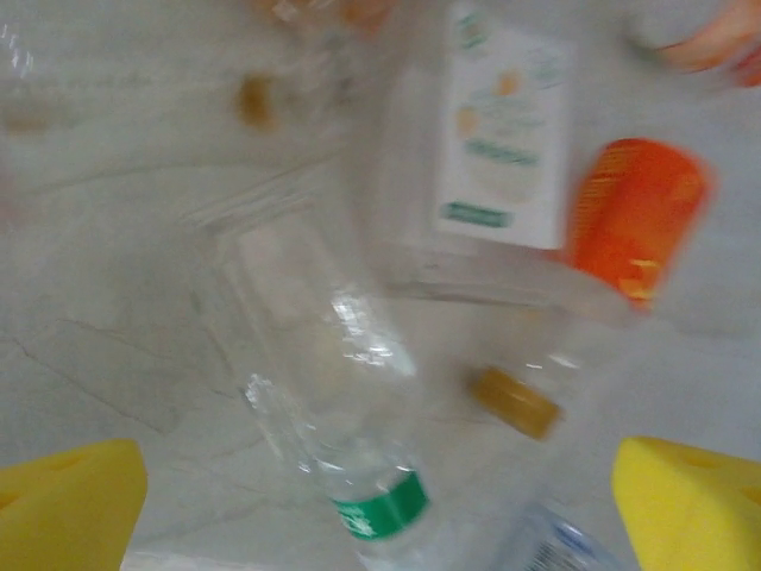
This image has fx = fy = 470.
If the robot was trying to centre the orange-labelled bottle at (630, 215), did its aim overshoot to the left?

yes

Where should a robot be, left or right of the white-labelled bottle at (500, 131), to push it away from the side edge of the picture it's nearest?

right

For an arm entering from the right edge of the camera's view, which of the orange-labelled bottle at (630, 215) or the white-labelled bottle at (500, 131) is first in line?

the orange-labelled bottle

